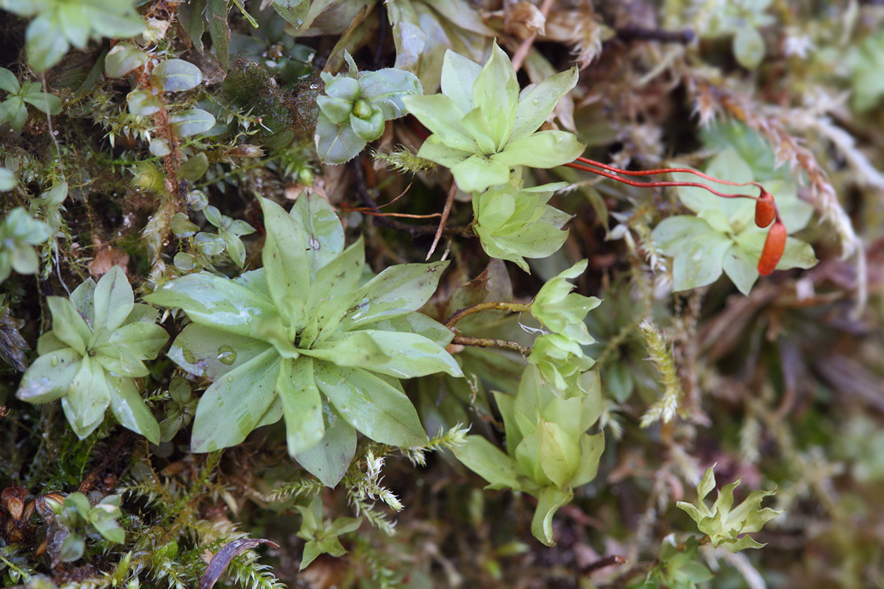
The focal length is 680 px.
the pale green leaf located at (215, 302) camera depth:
4.5 centimeters
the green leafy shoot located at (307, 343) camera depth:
4.6 centimeters
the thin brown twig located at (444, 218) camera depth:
5.4 centimeters
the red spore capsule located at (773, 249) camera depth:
5.3 centimeters
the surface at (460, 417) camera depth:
5.6 centimeters
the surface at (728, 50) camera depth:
7.4 centimeters
